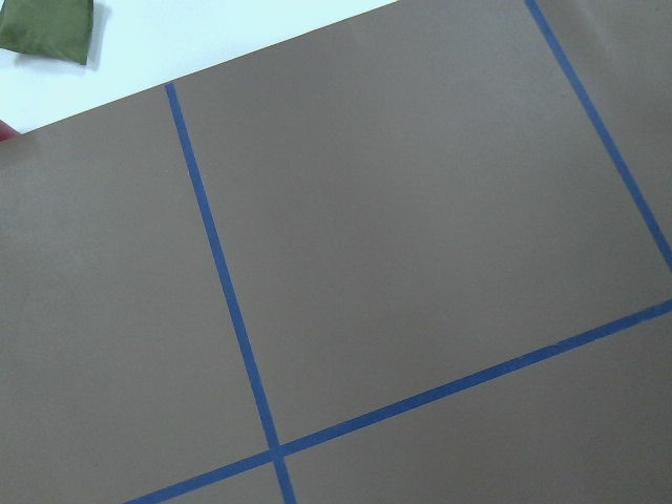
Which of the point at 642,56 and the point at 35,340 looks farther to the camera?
the point at 642,56

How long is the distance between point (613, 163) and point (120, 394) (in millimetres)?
525

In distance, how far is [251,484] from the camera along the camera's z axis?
432 mm

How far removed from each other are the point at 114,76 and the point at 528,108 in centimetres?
52.4

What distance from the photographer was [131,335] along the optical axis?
0.469 m

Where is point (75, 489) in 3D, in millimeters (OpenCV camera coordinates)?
(-236, 212, 439)

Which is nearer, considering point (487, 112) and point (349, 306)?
point (349, 306)

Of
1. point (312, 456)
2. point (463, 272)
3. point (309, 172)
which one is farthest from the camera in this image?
point (309, 172)

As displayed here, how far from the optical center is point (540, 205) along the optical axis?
0.476m

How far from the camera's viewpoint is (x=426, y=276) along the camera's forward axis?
466 millimetres

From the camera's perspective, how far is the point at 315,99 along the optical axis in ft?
1.695

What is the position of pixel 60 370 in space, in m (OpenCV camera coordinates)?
(-0.264, 0.110, 0.465)

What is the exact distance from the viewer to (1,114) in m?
0.644

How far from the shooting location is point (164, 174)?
1.663 ft

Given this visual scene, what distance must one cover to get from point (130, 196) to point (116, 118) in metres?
0.093

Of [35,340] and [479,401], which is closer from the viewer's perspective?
[479,401]

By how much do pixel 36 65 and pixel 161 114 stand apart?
28.0 centimetres

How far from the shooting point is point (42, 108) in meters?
0.644

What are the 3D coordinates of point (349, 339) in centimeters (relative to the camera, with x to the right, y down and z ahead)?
(1.2, 7.9, 45.6)

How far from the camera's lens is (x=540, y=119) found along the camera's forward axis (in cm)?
49.6

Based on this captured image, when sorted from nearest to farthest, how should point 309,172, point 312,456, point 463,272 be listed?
point 312,456 → point 463,272 → point 309,172

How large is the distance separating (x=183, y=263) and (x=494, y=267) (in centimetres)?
30.2

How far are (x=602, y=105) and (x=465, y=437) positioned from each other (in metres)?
0.356
